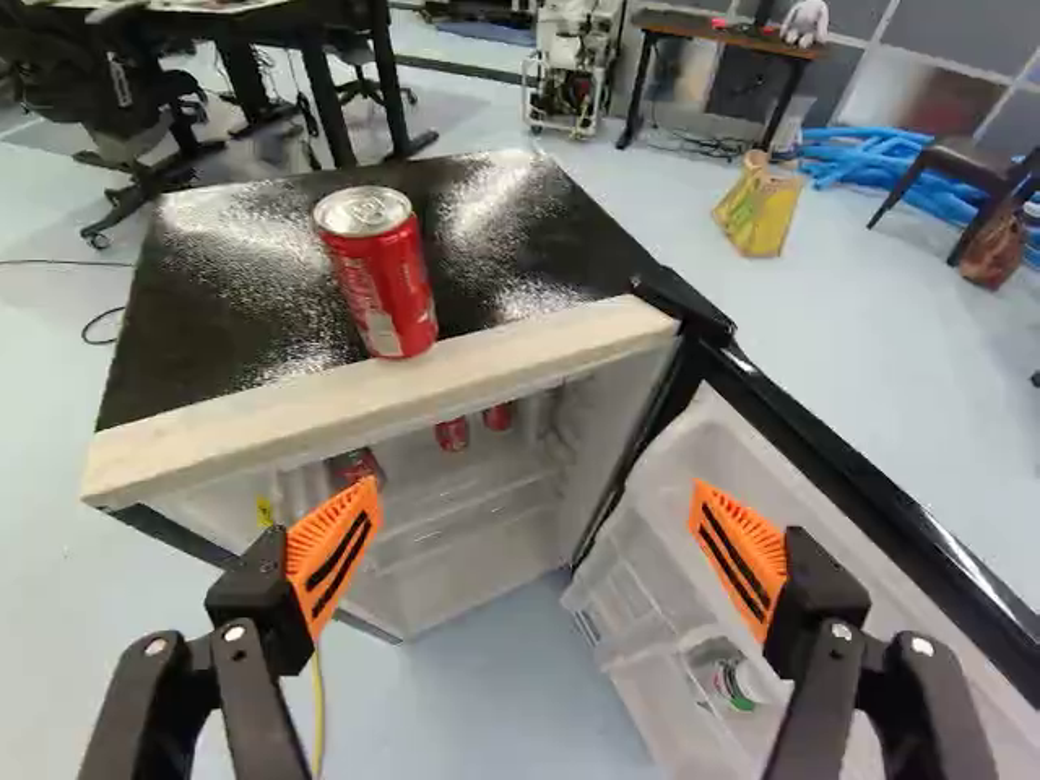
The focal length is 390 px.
What's the depth to the red can located at <385, 285>? Round it.
25cm

width of the red can located at <385, 285>? Round it.
6cm

What's the camera depth reading for the small fridge located at <390, 379>? Round it.
28cm

